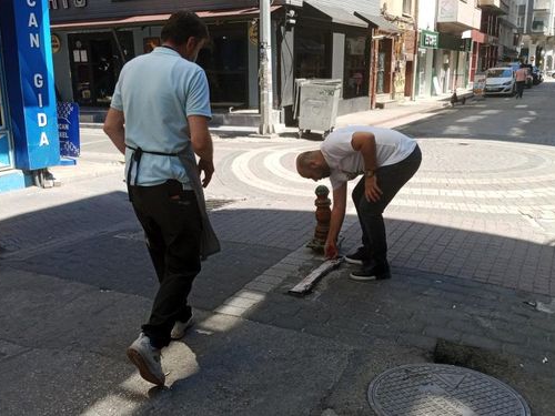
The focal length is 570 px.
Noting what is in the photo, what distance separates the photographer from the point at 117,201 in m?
7.78

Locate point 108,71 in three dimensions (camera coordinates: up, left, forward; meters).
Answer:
(4.93, 6.11, 20.37)

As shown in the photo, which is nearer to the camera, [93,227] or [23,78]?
[93,227]

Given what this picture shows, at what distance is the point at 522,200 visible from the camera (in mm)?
7877

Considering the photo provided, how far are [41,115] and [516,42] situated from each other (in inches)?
2882

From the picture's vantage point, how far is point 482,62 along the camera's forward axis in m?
49.9

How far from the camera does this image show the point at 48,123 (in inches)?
324

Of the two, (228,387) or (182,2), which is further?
(182,2)

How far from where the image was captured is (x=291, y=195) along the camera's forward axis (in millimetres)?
8309

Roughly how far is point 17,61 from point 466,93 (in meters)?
32.4

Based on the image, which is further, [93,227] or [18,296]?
[93,227]

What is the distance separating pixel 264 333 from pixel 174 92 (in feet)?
5.63

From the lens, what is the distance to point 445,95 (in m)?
34.8

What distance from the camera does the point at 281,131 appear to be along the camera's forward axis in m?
15.9

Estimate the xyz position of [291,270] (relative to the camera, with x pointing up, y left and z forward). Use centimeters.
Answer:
(-54, -12, 501)

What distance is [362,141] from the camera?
13.9ft

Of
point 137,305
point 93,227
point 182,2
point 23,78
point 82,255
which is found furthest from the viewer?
point 182,2

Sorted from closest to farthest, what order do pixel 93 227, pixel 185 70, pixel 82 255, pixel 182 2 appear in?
pixel 185 70 → pixel 82 255 → pixel 93 227 → pixel 182 2

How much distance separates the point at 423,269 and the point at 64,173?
21.0 feet

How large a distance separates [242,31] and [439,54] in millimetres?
21218

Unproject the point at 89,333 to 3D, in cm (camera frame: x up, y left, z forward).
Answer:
(-85, 127, 380)

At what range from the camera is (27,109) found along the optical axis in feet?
25.9

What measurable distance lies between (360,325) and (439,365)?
66 centimetres
